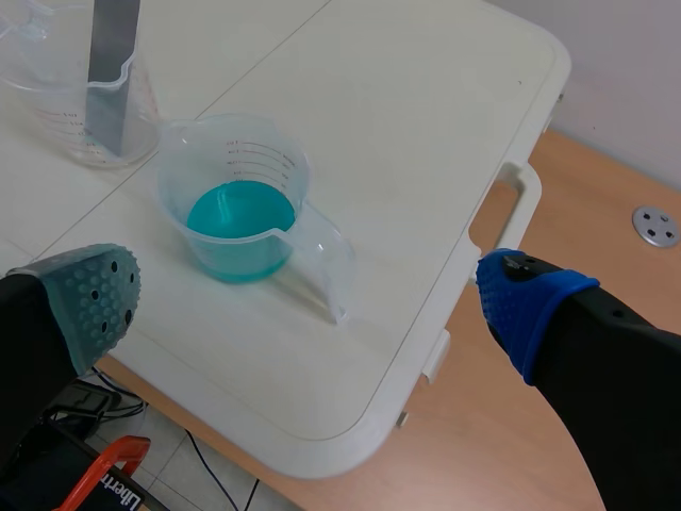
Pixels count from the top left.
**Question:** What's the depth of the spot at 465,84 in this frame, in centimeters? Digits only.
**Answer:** 45.7

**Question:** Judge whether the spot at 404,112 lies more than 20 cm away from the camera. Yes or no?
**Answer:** yes

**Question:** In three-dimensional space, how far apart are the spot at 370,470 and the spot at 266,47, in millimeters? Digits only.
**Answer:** 473

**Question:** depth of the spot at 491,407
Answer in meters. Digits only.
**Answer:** 0.503

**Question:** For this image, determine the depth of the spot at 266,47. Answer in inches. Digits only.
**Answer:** 17.4

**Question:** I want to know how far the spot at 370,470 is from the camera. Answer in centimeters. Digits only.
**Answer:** 45.5

